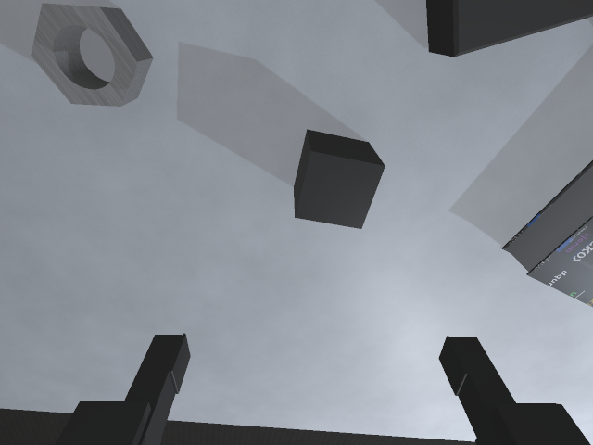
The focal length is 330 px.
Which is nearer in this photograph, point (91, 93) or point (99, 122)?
point (91, 93)

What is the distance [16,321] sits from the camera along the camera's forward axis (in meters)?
0.249

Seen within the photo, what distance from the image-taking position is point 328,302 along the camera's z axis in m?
0.248

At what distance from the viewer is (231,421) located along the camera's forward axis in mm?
332

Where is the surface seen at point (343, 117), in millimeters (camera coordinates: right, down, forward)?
(25, -57, 176)

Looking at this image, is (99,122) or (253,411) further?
(253,411)

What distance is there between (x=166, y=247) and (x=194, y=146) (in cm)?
7.4

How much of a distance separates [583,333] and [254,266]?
0.282m

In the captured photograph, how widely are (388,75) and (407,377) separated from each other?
26.2 cm

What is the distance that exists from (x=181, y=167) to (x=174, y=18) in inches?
2.90

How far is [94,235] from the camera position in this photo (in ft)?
0.691

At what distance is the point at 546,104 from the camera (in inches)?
6.88

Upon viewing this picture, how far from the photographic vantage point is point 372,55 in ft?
0.526

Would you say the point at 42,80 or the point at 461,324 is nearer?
the point at 42,80

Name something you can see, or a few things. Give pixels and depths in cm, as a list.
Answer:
- nut (70, 64): 14.9 cm
- cube (335, 180): 15.6 cm

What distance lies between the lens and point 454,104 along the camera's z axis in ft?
0.570

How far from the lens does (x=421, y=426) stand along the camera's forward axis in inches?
13.67

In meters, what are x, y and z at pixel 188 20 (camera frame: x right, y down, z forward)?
(-0.050, -0.093, 0.151)
